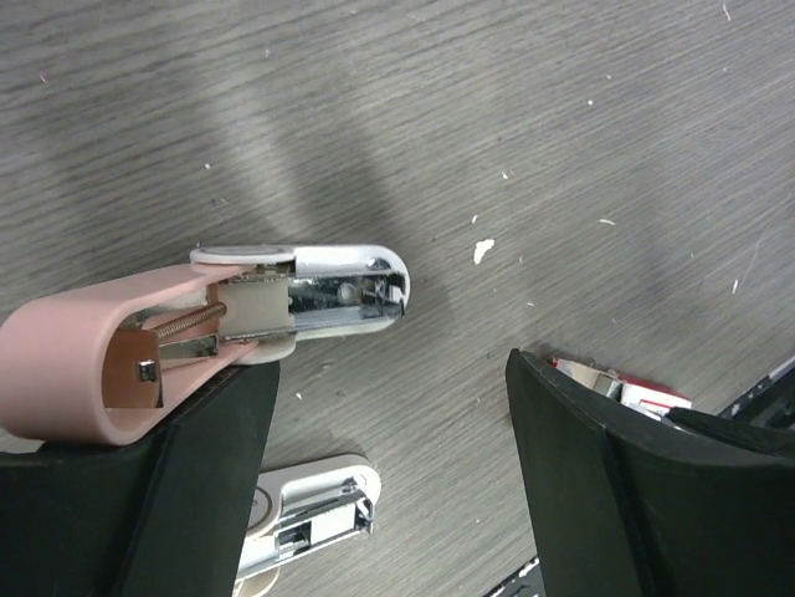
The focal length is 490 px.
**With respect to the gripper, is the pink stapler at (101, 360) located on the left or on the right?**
Left

